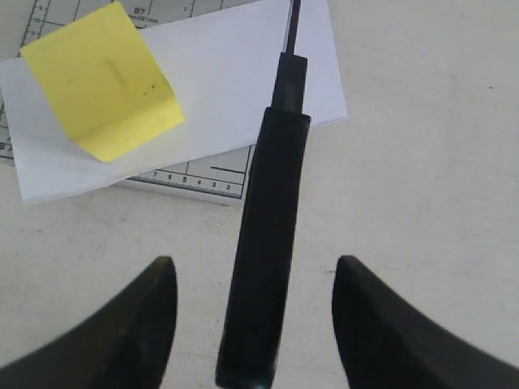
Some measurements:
Input: Give the along-axis distance from the fingertip plane to the paper at (103, 83). I need it in millimetres.
Output: 119mm
Input: How far should you strafe to line up with the paper at (103, 83), in millimetres?
Output: left: 81mm
Input: Does the robot need to move its hand up or down, as its camera sees things, to point at the paper at (103, 83)?
Output: up
